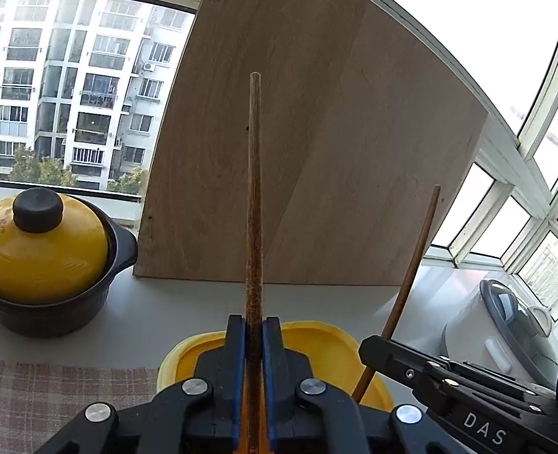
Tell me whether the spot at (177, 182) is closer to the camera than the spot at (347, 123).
yep
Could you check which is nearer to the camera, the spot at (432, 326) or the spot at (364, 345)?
the spot at (364, 345)
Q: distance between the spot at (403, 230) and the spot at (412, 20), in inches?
14.8 inches
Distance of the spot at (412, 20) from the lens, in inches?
15.8 inches
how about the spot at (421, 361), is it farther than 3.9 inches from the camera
yep
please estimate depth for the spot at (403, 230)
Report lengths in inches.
21.1 inches
